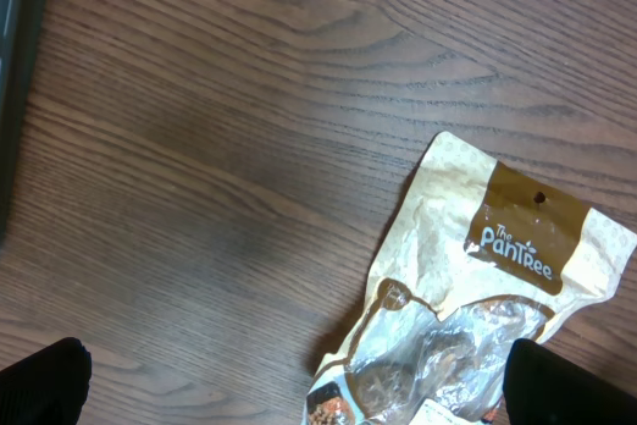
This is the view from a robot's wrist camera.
### what depth is the packet at
1) 247 mm
2) 162 mm
1

### The packet: left or right of the hand?
1) left
2) right
2

